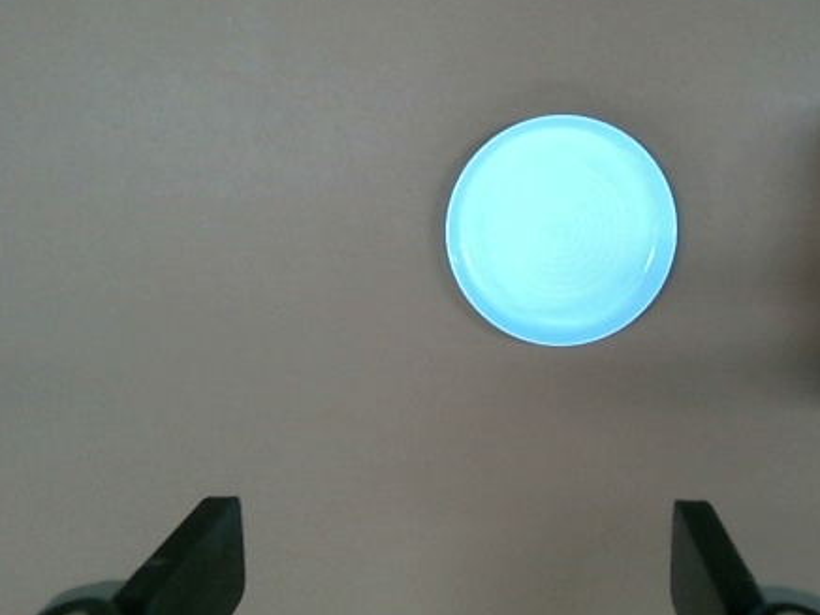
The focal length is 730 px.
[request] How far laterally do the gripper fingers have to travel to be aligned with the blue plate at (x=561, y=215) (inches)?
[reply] 2.3 inches to the right
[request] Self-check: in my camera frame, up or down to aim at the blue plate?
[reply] Up
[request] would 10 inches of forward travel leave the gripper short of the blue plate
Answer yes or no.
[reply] Yes
